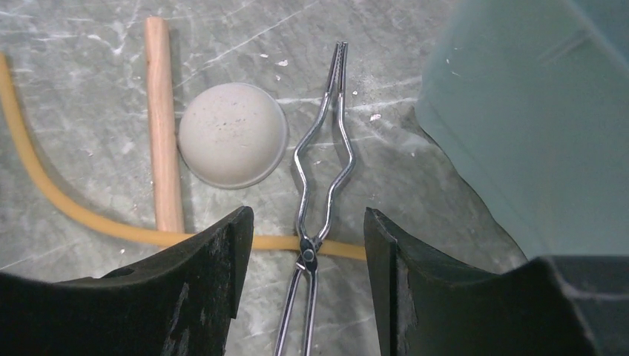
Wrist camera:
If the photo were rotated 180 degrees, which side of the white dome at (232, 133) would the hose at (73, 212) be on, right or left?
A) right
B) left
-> A)
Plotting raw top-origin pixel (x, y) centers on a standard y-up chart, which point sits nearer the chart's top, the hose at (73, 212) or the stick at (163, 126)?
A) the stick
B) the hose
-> B)
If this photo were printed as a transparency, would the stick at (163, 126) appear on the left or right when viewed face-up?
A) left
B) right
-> A)
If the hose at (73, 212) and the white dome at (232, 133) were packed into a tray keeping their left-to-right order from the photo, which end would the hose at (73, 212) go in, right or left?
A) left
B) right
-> A)
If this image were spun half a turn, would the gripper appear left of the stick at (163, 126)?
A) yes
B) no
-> A)
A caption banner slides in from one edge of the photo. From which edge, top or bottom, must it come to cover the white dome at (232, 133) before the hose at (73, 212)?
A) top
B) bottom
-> A)
